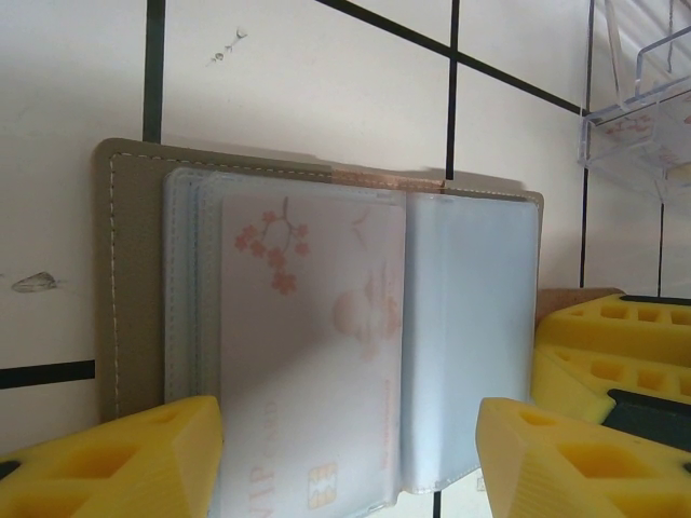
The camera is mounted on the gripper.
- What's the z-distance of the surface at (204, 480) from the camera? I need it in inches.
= 3.4
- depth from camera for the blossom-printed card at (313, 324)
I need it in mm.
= 109
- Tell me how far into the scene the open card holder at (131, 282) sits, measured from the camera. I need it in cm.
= 9.3
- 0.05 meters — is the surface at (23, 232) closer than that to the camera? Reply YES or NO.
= NO
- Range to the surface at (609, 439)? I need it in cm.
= 7.1
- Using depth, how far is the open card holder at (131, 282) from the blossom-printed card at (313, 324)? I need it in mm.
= 43
